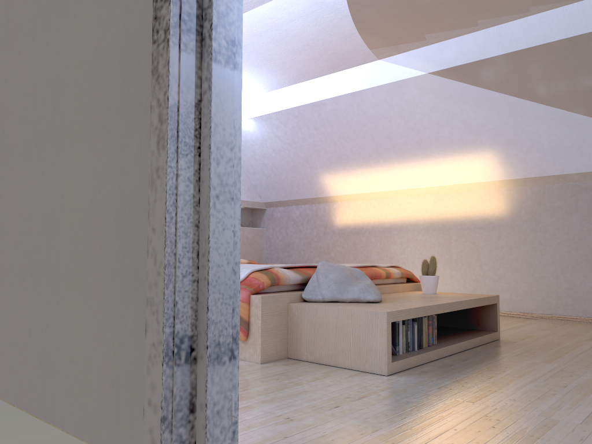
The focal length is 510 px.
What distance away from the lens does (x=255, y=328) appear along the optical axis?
2.75m

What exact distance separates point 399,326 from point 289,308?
62 centimetres

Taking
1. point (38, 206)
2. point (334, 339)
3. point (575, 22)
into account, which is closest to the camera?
point (38, 206)

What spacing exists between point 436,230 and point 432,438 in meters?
4.00

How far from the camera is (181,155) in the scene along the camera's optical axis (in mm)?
1113

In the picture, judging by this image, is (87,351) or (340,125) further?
(340,125)

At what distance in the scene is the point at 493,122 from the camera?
4.58 metres

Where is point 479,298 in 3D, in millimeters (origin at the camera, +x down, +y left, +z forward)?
(494, -1192, 3331)

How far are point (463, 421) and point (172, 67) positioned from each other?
1492 millimetres

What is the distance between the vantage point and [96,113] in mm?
1671

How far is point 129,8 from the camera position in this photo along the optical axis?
1.57 metres

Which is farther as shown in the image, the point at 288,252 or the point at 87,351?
the point at 288,252

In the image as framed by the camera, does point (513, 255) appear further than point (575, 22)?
Yes

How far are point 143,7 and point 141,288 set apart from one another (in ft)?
2.71

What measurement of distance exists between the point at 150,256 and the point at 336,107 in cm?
448

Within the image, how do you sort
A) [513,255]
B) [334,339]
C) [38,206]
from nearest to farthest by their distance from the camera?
[38,206] → [334,339] → [513,255]

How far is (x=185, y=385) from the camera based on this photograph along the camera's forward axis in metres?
1.10

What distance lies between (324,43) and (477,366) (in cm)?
293

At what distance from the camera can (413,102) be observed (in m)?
4.84

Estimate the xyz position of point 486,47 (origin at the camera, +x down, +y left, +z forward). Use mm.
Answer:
(-1423, -1550, 4171)

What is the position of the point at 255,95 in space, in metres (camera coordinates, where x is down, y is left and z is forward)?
(-1.43, 0.45, 5.79)

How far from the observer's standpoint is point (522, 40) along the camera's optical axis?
4.00 metres

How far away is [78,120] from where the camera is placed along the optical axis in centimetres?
175
